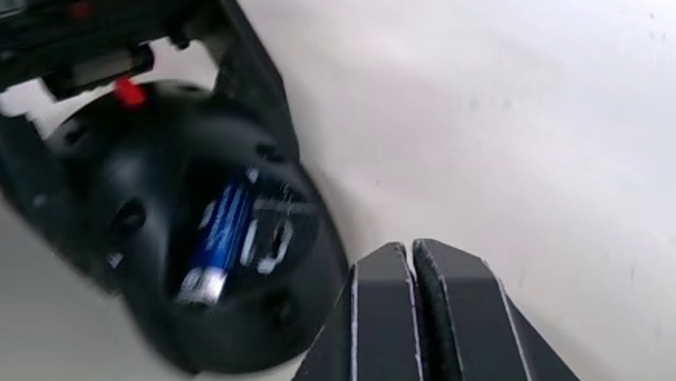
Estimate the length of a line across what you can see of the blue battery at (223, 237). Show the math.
True size ~ 1.1 cm
Opposite edges: (197, 229), (239, 243)
Apparent size = sqrt((239 - 197)**2 + (243 - 229)**2) = 44 px
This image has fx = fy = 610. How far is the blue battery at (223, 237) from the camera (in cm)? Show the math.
Distance from the camera = focal length * true size / apparent size = 610 * 1.1 / 44 = 15.2 cm
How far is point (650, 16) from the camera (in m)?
0.279
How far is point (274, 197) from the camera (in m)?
0.159
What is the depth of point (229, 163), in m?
0.161
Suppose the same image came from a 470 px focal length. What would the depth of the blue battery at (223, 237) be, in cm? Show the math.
Distance from the camera = focal length * true size / apparent size = 470 * 1.1 / 44 = 11.8 cm
